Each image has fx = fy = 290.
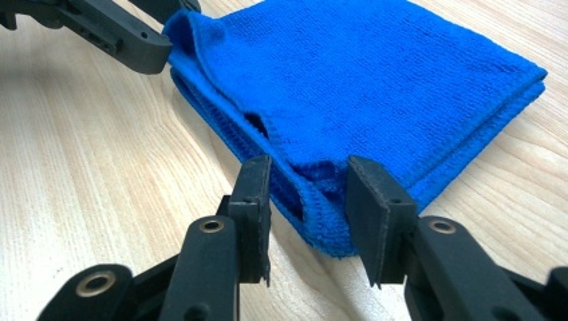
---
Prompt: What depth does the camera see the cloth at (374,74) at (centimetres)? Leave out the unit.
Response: 15.6

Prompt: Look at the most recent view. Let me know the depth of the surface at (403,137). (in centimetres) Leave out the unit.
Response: 13.7

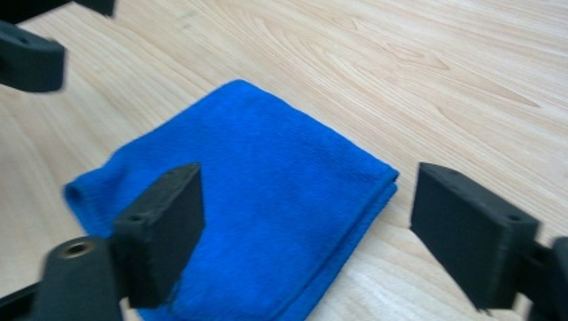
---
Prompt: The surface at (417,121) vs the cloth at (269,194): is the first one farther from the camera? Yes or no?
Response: Yes

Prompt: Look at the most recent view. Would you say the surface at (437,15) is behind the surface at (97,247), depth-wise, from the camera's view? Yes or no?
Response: Yes

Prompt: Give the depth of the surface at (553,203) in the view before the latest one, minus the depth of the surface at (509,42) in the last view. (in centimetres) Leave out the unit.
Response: -14.1

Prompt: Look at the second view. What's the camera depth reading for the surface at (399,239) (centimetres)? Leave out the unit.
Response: 17.2

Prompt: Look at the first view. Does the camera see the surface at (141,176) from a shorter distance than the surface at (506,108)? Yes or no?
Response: No

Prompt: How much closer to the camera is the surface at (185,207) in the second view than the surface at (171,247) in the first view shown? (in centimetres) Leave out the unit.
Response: 5.2

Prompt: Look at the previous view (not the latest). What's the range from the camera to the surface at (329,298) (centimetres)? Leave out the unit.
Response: 11.6

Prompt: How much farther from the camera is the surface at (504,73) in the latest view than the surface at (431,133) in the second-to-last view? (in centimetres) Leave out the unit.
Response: 11.4

